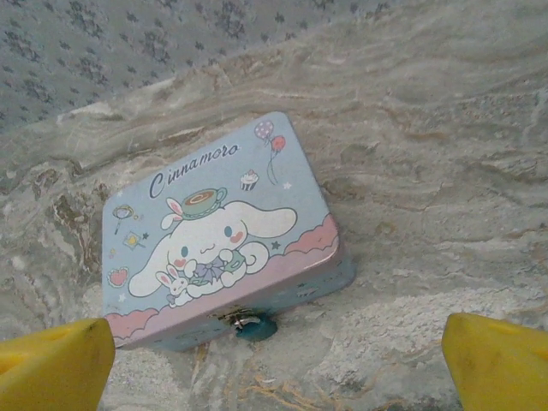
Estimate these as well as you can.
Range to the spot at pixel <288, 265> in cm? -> approx. 19.9 cm
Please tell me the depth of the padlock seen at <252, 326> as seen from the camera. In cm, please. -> approx. 23.9 cm
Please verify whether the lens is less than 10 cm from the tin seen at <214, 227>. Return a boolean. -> false
